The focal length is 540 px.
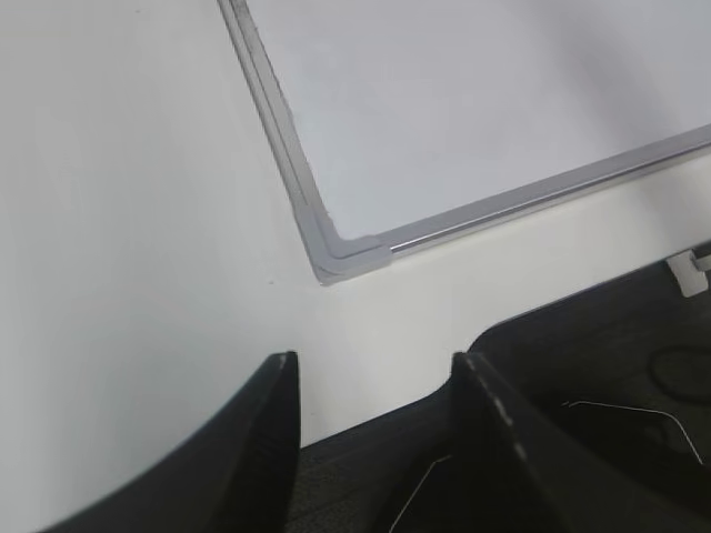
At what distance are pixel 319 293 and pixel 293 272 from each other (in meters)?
0.022

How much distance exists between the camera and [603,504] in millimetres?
66

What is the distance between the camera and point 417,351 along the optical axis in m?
0.337

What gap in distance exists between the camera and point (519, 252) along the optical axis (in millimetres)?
361

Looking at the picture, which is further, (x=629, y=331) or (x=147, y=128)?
(x=629, y=331)

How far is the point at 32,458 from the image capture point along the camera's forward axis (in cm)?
30.7

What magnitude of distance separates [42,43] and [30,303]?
0.195 metres

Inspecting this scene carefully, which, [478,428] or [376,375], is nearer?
[478,428]

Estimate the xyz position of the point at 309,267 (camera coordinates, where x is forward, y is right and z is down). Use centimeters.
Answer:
(35.2, -3.0, 1.2)

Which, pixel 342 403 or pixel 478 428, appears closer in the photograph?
pixel 478 428

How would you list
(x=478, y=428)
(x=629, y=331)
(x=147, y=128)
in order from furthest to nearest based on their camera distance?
(x=629, y=331) > (x=147, y=128) > (x=478, y=428)

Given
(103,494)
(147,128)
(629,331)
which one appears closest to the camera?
(103,494)

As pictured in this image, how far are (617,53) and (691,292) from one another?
0.886m

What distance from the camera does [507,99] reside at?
0.395 meters

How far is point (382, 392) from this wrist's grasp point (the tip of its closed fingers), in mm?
216

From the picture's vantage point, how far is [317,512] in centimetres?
93.5

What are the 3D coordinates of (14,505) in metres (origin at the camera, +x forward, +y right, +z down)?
(0.299, -0.185, 0.140)

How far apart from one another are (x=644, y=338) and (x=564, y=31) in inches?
33.58

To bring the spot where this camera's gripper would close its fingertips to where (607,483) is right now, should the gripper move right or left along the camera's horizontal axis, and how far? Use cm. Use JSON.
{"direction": "right", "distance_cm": 3.0}

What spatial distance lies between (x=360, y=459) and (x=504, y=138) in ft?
2.411

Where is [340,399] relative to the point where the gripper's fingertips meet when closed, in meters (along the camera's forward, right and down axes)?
(0.206, -0.011, 0.058)

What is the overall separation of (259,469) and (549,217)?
12.87 inches

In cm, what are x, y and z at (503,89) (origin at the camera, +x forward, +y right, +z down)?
(39.8, 10.7, -11.5)

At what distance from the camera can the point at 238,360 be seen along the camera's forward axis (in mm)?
330

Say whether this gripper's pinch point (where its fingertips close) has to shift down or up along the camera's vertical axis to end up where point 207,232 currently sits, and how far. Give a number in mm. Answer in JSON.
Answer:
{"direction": "up", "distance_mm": 42}

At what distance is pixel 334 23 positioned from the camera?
1.352 feet

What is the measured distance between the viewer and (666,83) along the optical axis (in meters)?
0.404
